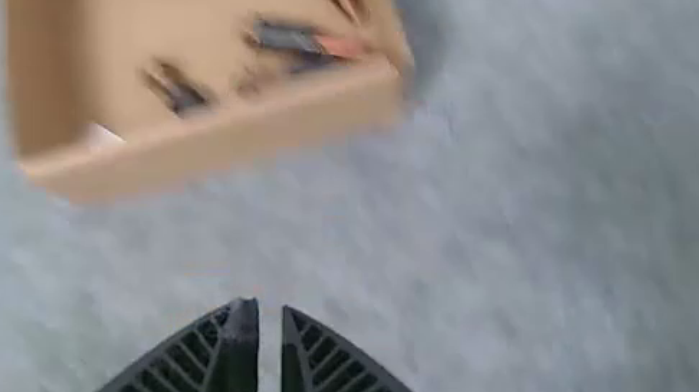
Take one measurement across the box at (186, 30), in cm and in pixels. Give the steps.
True size ≈ 20.8 cm
Opposite edges: (5, 38), (400, 22)
Size in pixels = √((400 − 5)² + (38 − 22)²) = 395 px
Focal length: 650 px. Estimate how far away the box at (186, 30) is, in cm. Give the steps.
Depth = focal length × true size ÷ size in pixels = 650 × 20.8 ÷ 395 = 34.2 cm
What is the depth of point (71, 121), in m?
0.38
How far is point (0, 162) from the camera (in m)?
0.39
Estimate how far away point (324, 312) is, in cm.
33.6
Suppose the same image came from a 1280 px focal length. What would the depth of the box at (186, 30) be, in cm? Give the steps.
Depth = focal length × true size ÷ size in pixels = 1280 × 20.8 ÷ 395 = 67.4 cm
